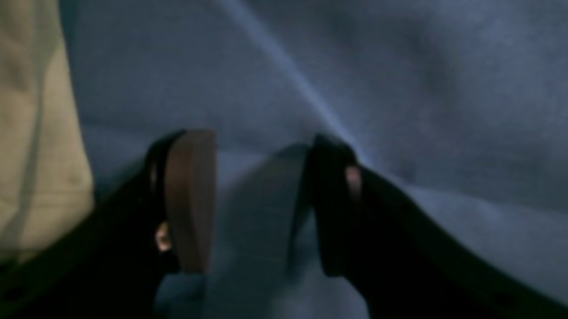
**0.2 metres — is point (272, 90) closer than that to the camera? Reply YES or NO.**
YES

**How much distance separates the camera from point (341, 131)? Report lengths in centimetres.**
12.3 centimetres

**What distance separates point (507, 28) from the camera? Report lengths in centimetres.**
11.8 centimetres

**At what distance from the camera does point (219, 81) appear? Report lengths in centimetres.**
11.8 centimetres

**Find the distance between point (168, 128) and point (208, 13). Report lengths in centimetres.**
4.3 centimetres

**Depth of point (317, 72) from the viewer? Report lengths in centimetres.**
12.1 centimetres

